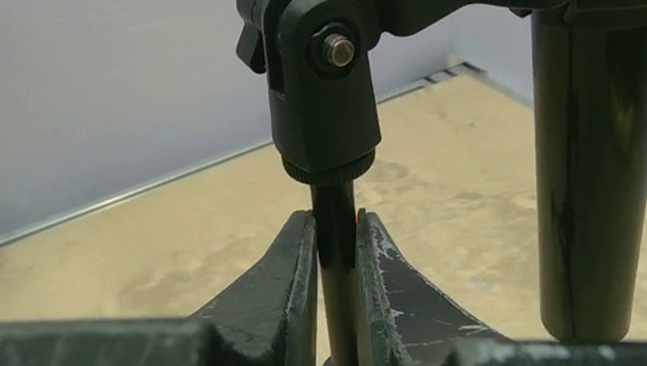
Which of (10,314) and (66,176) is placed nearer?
(10,314)

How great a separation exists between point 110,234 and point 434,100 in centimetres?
34.3

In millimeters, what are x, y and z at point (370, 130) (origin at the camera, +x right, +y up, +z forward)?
(10, 11, 118)

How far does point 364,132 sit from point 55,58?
0.46m

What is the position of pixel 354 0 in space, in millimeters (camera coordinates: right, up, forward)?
(6, 35, 110)

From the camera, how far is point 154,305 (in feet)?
1.37

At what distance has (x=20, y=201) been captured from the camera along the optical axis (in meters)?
0.54

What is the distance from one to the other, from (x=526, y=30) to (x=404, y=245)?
30.0 cm

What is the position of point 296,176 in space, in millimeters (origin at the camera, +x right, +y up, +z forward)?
(-6, 1, 123)

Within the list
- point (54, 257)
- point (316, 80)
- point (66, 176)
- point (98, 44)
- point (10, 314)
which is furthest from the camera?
point (66, 176)

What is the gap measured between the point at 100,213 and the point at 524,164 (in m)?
0.37

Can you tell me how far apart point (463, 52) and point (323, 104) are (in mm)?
628

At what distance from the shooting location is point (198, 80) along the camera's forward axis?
569 millimetres

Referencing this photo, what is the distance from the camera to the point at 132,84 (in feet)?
1.77

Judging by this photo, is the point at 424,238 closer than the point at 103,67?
Yes

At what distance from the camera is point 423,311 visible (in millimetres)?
84

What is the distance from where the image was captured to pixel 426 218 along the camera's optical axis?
1.523 feet

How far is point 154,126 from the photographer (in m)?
0.57

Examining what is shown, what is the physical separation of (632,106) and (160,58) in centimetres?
46.3

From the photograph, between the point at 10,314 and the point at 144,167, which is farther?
the point at 144,167

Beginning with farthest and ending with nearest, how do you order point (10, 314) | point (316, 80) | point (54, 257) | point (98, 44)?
point (98, 44)
point (54, 257)
point (10, 314)
point (316, 80)

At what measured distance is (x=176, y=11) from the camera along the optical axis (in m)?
0.52

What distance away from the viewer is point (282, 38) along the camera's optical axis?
10.6cm
